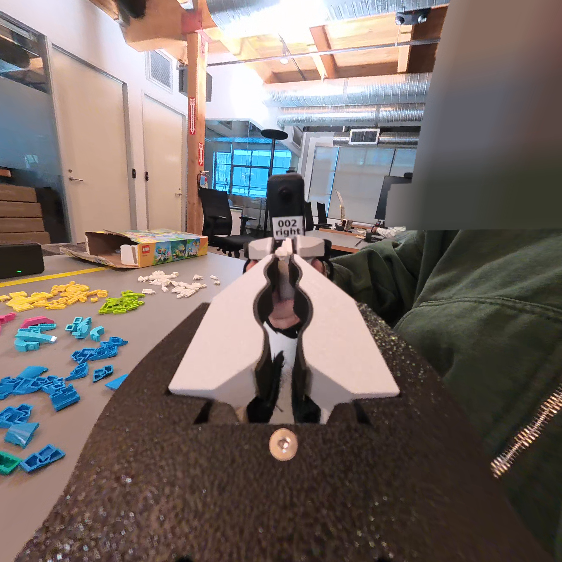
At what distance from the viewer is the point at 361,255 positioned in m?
0.386

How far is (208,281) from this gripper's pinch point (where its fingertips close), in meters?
0.430

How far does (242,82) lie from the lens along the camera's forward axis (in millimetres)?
4321

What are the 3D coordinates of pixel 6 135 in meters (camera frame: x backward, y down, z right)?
(-2.674, -1.648, -3.108)

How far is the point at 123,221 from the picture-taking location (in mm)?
4067

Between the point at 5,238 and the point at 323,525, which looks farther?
the point at 5,238

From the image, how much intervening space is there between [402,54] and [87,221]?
5231mm

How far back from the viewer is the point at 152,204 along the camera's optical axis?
4510 millimetres

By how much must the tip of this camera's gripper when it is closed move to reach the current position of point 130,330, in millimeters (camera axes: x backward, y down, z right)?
(-165, 82, -203)

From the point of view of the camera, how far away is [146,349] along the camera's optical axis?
0.283m

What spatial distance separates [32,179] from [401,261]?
4364mm

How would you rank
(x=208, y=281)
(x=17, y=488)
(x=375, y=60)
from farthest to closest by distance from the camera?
(x=375, y=60) > (x=208, y=281) > (x=17, y=488)

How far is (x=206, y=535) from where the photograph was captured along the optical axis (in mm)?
39

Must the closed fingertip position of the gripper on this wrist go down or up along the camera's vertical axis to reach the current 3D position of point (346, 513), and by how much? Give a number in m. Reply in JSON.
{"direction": "down", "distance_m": 0.056}

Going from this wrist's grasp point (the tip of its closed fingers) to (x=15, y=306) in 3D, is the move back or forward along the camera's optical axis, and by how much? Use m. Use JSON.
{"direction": "forward", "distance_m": 0.181}

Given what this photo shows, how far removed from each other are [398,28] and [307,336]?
5.061m

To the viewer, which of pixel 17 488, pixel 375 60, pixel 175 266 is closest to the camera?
pixel 17 488

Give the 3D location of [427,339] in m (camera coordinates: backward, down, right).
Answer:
(-0.201, 0.050, 0.125)

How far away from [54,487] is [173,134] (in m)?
5.682

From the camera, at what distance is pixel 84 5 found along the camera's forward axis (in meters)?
2.952

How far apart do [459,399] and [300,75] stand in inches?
248.50

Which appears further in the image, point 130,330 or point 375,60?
point 375,60

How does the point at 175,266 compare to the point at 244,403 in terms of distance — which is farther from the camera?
the point at 175,266

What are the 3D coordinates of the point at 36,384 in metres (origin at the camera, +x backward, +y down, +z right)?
(-0.212, 0.093, -0.220)

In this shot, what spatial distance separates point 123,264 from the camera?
1.849 feet

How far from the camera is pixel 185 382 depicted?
0.216 ft

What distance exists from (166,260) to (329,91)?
4.866 meters
